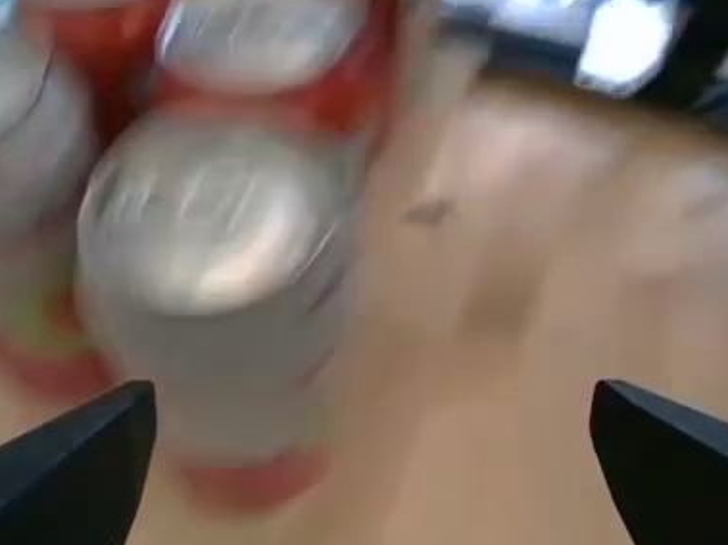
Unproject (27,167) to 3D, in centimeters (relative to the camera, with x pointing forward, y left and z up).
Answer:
(14.1, 8.0, 2.5)

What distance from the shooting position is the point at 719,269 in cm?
49.8

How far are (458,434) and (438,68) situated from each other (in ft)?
0.731

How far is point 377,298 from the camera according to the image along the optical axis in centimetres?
45.1

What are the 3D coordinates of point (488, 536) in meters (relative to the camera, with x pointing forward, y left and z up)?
(0.354, -0.070, -0.151)

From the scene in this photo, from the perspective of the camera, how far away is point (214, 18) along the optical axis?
0.584 feet

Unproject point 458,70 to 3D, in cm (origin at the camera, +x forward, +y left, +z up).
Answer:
(38.0, -5.4, 12.0)

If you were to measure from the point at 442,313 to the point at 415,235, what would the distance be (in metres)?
0.075

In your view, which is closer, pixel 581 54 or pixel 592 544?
pixel 592 544

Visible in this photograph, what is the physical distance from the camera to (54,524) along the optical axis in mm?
71

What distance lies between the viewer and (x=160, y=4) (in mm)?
187

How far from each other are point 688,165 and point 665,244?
0.341ft

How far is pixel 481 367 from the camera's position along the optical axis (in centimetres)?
42.4

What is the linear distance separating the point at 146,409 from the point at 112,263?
0.040 m

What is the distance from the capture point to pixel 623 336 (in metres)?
0.451

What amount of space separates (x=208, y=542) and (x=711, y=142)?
0.546m

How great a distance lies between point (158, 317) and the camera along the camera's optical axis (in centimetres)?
12.6

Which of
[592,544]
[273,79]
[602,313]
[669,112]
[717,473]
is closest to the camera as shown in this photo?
[717,473]

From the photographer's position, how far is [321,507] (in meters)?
0.354

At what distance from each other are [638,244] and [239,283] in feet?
1.476

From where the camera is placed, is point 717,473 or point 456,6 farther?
point 456,6

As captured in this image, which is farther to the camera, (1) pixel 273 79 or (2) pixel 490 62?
(2) pixel 490 62

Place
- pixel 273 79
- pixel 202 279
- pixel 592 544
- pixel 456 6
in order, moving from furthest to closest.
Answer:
1. pixel 456 6
2. pixel 592 544
3. pixel 273 79
4. pixel 202 279
